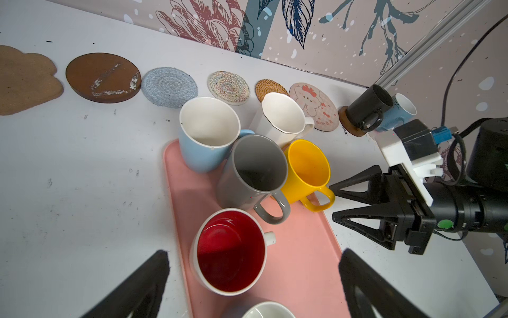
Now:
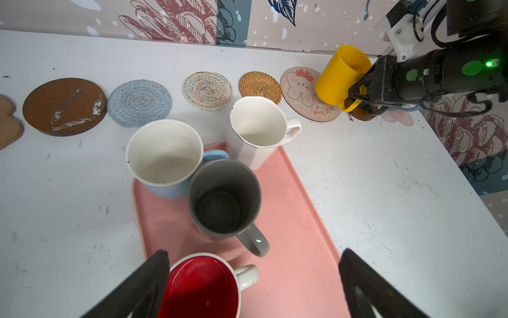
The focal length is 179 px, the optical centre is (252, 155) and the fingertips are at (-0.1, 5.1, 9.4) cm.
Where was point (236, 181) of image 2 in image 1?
[267, 156]
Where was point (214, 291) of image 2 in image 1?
[234, 252]
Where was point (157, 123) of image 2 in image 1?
[202, 98]
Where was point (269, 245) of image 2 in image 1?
[289, 213]
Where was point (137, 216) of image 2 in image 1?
[165, 181]
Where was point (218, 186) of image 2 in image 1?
[246, 163]
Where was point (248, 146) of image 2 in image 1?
[275, 130]
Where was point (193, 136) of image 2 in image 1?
[231, 115]
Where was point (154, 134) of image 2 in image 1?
[199, 108]
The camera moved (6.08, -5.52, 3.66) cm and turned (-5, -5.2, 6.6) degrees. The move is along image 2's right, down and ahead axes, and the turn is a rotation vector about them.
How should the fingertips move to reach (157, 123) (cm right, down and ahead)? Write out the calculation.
In image 1: (202, 98)
Lens distortion: small
Without the rotation = (202, 98) rotated by (5, 5.2, -6.6) degrees = (211, 87)
Disparity in x = 211 - 157 = 54 px
Pixels from centre = 211 - 252 = -41 px
Depth = (focal length * move right - pixels from centre * move ahead) / disparity = (179 * 6.08 - (-41) * 3.66) / 54 = (1088.32 - (-150.06)) / 54 = 1238.38 / 54 = 22.9 cm
Right of the camera ≈ -12.2 cm
Down from the camera ≈ -3.8 cm
From the fingertips = (right, down, depth) - fingertips = (-12.2, -3.8, 22.9) - (-0.1, 5.1, 9.4) = (-12.1, -8.9, 13.5) cm
If I closed now, would that point be between the fingertips? no
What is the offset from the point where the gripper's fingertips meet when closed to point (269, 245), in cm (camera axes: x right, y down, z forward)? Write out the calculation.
In image 1: (289, 213)
Lens distortion: small
Without the rotation = (289, 213) rotated by (5, 5.2, -6.6) degrees = (311, 192)
Disparity in y = 192 - 245 = -53 px
Pixels from centre = 192 - 155 = 37 px
Depth = (focal length * move down - pixels from centre * move ahead) / disparity = (179 * (-5.52) - 37 * 3.66) / (-53) = (-988.08 - 135.42) / (-53) = -1123.5 / (-53) = 21.2 cm
Right of the camera ≈ 1.9 cm
Down from the camera ≈ 10.0 cm
From the fingertips = (right, down, depth) - fingertips = (1.9, 10.0, 21.2) - (-0.1, 5.1, 9.4) = (2.0, 4.9, 11.8) cm
If I closed now, would that point be between the fingertips? no
